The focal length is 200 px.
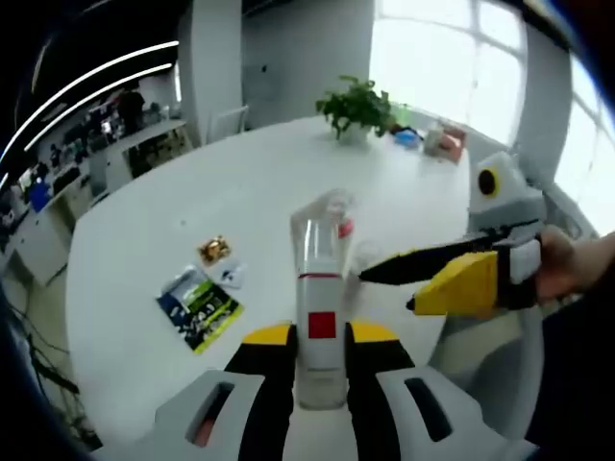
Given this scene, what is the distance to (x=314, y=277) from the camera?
0.12 m

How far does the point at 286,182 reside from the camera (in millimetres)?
614

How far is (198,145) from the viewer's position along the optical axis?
2398 millimetres

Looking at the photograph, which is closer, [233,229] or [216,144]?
[233,229]

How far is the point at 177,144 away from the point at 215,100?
987mm

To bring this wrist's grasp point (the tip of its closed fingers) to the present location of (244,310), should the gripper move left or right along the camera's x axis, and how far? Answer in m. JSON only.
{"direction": "left", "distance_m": 0.110}

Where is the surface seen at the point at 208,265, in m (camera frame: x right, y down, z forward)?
(-0.210, 0.072, 0.369)

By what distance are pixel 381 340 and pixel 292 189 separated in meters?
0.54

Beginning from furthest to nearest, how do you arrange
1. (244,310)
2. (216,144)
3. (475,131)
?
(475,131)
(216,144)
(244,310)

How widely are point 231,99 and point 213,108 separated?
0.30m

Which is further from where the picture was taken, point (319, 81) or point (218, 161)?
point (319, 81)

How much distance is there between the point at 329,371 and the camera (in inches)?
3.46

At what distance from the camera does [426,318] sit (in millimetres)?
297

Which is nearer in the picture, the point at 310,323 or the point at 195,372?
the point at 310,323

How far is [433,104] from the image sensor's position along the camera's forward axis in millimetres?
1584

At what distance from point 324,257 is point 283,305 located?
22.6 cm

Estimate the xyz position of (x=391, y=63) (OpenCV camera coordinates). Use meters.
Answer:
(0.878, -1.838, 1.576)

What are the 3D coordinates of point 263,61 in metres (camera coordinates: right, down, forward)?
(-0.777, -2.688, 2.384)

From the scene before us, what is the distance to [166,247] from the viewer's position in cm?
39.6

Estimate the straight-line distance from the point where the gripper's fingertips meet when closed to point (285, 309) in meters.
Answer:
0.21

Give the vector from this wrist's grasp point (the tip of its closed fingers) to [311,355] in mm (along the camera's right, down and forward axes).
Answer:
(2, 17, -30)

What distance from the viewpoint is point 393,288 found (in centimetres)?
34.8

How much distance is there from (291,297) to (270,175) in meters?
0.45

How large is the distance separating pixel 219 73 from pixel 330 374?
311.4 centimetres

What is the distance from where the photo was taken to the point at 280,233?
0.45 meters

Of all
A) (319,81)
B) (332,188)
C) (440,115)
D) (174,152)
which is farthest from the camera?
(174,152)

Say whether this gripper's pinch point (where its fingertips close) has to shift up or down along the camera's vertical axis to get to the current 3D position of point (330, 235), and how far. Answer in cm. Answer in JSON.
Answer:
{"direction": "up", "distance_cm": 4.6}
